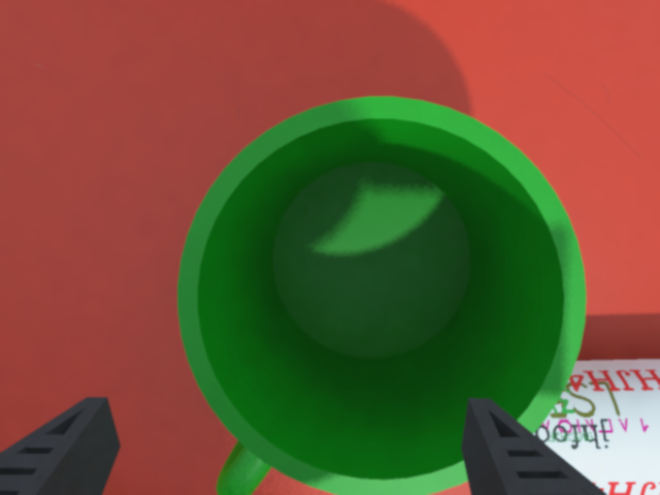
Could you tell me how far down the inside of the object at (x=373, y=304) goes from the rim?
0.101 m
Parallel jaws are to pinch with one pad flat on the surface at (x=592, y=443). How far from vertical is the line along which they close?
17 deg
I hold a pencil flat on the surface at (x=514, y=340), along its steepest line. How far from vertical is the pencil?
0 deg
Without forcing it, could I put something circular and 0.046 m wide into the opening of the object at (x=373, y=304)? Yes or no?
yes
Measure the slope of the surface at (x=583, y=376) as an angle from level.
70 deg
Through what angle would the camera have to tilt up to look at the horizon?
84 deg
